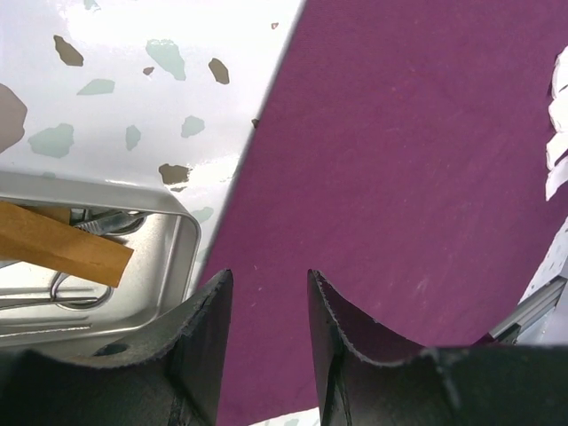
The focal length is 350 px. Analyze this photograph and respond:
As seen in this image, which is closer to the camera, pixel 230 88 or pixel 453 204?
pixel 230 88

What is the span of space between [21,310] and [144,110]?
0.113m

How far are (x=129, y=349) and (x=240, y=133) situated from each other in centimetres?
14.5

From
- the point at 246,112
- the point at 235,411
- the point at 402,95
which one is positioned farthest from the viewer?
the point at 235,411

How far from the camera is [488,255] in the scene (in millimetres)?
450

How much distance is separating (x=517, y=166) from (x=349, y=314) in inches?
15.99

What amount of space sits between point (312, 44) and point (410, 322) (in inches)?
12.75

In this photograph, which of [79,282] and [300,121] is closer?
[79,282]

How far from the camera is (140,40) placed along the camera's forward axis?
0.496ft

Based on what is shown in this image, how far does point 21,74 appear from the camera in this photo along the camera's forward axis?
13.3cm

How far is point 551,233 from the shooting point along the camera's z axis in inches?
22.27

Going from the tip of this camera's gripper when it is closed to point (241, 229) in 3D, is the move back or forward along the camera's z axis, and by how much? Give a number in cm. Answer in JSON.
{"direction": "forward", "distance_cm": 6.9}

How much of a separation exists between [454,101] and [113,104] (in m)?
0.261

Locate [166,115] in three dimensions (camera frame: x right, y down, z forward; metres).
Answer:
(-0.061, -0.049, 0.169)

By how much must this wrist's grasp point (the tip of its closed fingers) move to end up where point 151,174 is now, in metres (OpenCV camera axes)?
(-0.063, -0.046, 0.028)

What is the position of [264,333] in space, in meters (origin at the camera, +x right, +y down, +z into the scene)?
(-0.020, 0.090, 0.265)

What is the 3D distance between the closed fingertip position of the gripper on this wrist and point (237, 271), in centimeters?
8.5

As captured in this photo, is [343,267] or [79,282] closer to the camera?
[79,282]

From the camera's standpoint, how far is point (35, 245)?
5.85 inches

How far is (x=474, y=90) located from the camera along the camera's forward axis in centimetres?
29.9

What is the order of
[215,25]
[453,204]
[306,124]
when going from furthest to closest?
[453,204]
[306,124]
[215,25]

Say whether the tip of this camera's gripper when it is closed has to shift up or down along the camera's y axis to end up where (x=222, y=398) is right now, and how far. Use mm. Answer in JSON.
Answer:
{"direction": "down", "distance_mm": 117}

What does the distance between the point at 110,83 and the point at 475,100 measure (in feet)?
0.957

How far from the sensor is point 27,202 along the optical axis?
148 millimetres

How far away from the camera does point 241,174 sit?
0.203 metres

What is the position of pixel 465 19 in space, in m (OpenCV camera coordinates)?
(0.133, -0.148, 0.258)

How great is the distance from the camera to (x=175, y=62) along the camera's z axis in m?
0.162
